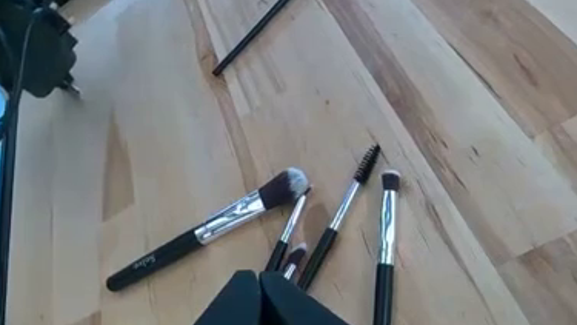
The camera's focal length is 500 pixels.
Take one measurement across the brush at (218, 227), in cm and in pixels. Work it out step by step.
True span ≈ 14.2 cm
Edges: (116, 290), (304, 176)
Span in the image = sqrt((304 - 116)^2 + (290 - 176)^2) = 220 px
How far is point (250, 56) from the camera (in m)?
0.373
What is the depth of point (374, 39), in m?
0.317
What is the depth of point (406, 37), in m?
0.303
